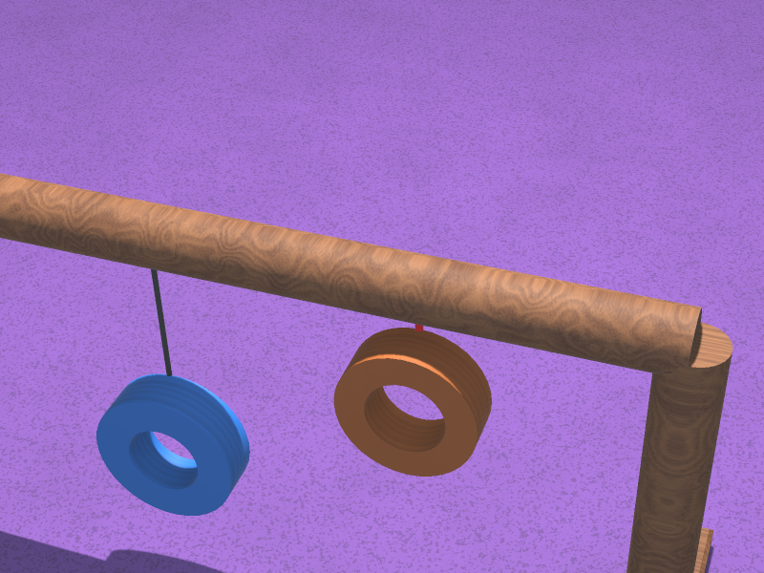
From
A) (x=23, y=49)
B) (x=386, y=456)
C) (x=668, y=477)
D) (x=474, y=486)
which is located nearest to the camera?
(x=668, y=477)

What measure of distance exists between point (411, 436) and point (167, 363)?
4.34 inches

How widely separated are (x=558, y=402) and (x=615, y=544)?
101 millimetres

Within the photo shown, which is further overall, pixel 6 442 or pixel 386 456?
pixel 6 442

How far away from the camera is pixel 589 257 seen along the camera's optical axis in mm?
798

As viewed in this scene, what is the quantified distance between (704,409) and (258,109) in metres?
0.567

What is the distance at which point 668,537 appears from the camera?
0.489m

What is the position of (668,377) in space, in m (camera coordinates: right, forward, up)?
(0.097, 0.449, -0.031)

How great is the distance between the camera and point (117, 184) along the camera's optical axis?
0.876 meters

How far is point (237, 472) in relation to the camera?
1.816ft

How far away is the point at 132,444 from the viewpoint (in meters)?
0.562

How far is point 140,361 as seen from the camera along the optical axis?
0.727 m

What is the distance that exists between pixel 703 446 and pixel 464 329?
9.3 centimetres

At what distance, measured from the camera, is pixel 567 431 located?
675 mm

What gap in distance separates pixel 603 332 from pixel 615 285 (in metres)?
0.333

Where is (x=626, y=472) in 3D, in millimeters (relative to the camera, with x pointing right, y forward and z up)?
(120, 650, -91)

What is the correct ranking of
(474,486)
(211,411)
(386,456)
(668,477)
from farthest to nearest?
(474,486) > (211,411) > (386,456) > (668,477)

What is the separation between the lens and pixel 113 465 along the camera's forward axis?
1.868ft

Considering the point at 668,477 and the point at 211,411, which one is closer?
the point at 668,477

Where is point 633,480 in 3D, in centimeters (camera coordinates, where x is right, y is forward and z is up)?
(12.2, 64.5, -9.4)

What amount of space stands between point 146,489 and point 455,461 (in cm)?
15.0

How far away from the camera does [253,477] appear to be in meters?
0.652
